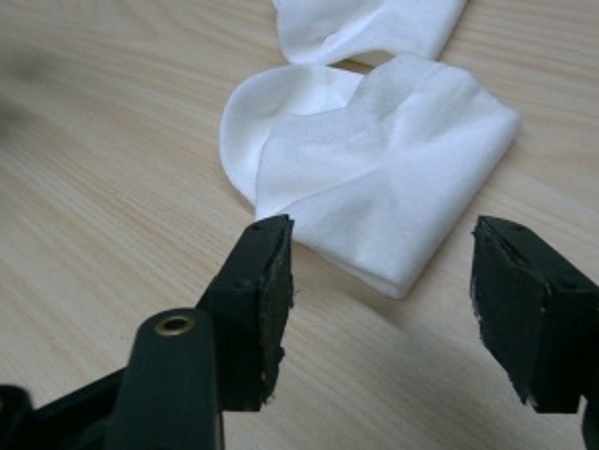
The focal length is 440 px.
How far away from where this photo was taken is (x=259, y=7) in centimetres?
25.0

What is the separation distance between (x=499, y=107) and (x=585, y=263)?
0.06m

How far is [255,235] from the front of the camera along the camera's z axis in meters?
0.09

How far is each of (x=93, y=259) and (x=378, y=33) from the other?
0.15m

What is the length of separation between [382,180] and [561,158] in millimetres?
67

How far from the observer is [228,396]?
0.250 feet

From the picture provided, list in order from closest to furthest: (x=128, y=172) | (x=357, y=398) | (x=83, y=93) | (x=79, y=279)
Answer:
(x=357, y=398)
(x=79, y=279)
(x=128, y=172)
(x=83, y=93)

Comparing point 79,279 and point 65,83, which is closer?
point 79,279

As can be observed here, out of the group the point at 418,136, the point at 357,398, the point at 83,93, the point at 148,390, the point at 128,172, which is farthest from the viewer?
the point at 83,93

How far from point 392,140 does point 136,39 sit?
18.4 centimetres

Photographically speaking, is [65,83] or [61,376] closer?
[61,376]

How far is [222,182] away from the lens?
0.596ft

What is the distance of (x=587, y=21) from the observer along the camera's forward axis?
0.18 m

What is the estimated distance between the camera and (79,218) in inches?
7.48

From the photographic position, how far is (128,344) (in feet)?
0.50

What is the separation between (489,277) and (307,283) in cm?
7.3

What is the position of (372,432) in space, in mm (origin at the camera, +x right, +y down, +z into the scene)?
(20, 56, 117)

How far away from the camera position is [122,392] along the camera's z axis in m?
0.06

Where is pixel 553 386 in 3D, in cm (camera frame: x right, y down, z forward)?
(4.0, 2.6, 6.6)

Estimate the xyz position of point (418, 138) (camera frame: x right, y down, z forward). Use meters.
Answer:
(0.041, -0.030, 0.148)

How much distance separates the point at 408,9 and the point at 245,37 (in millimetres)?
89

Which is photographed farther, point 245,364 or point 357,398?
point 357,398

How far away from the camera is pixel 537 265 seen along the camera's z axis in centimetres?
7.0
